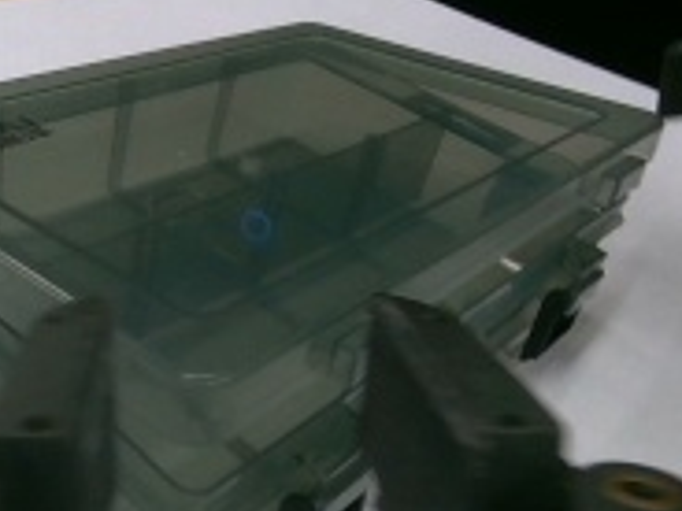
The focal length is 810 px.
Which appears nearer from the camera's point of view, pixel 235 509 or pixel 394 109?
pixel 235 509

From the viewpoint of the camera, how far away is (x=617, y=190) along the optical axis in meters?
0.256

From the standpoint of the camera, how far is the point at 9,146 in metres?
0.219

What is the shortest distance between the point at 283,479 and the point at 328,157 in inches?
7.42

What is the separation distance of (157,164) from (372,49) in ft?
0.297

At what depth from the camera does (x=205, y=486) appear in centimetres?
12.1

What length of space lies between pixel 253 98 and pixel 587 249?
12.9 centimetres

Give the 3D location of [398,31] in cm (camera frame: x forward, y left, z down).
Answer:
(49.6, -3.0, -13.0)

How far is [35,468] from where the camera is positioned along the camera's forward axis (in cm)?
6.8

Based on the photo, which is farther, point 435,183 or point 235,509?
point 435,183

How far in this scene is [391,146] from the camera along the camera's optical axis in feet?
1.007

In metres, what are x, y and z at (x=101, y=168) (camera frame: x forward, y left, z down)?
(0.253, 0.077, -0.029)

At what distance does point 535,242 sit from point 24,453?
17.2cm

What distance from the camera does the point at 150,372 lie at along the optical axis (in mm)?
114

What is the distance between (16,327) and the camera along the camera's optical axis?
0.138 metres

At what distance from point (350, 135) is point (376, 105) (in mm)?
16

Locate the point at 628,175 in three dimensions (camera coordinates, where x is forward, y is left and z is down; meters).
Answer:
(0.258, -0.081, -0.022)

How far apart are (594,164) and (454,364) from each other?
0.550 ft

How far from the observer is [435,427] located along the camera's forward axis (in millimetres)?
80

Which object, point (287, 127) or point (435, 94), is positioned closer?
point (435, 94)

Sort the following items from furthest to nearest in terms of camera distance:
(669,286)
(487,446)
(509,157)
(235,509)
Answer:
(669,286) → (509,157) → (235,509) → (487,446)

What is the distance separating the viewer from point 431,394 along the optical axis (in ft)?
0.269

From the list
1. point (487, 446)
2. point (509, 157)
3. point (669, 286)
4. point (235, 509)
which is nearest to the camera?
point (487, 446)
